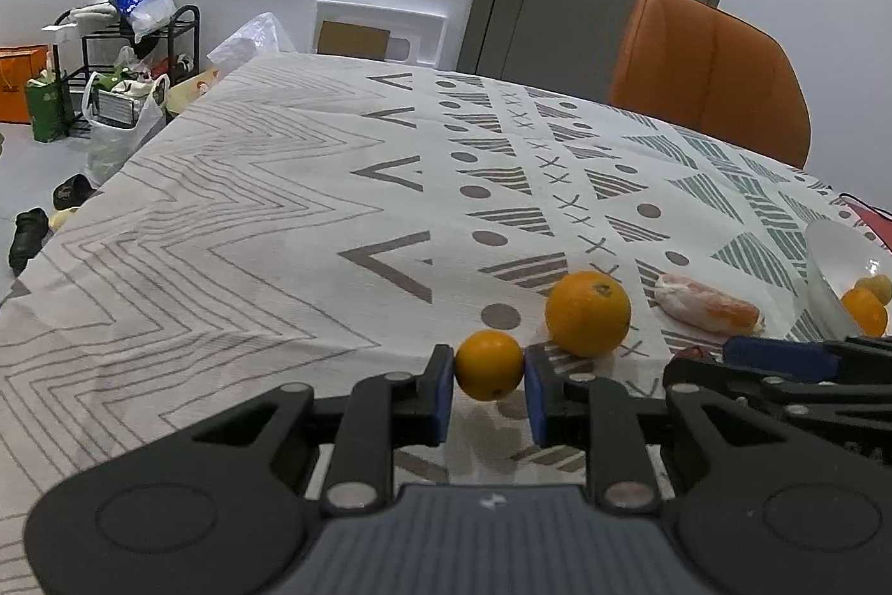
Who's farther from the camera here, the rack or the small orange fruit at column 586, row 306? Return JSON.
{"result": "rack"}
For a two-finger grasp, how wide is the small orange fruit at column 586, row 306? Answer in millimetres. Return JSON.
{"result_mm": 38}
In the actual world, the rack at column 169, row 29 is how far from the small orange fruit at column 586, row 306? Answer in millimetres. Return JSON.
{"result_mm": 1681}
